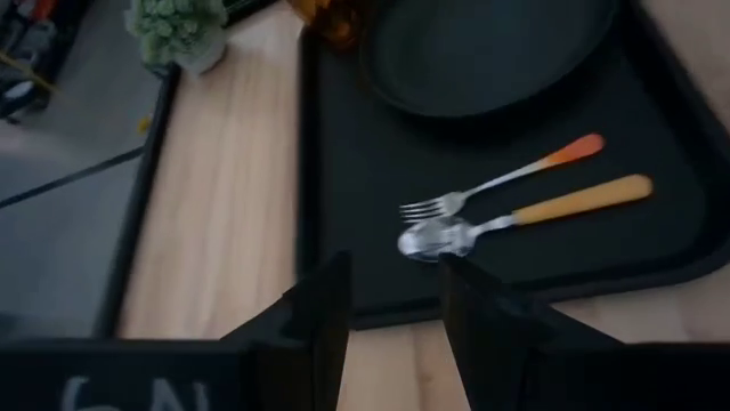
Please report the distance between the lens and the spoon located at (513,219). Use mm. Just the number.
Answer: 307
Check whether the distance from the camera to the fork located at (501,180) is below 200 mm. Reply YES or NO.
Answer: NO
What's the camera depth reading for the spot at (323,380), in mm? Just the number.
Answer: 67
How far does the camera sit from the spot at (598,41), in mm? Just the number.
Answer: 307
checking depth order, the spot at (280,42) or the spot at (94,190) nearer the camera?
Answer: spot at (280,42)
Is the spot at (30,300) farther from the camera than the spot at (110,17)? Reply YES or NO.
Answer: NO
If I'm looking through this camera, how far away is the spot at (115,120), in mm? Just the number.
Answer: 2756
